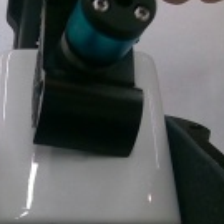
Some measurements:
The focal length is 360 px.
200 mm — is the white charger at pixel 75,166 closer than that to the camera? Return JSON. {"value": true}
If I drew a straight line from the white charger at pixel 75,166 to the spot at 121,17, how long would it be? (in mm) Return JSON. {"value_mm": 40}
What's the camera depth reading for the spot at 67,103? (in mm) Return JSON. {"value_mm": 100}
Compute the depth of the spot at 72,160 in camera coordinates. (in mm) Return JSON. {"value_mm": 93}
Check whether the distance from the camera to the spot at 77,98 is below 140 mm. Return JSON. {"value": true}
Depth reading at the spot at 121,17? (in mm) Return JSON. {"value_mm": 97}
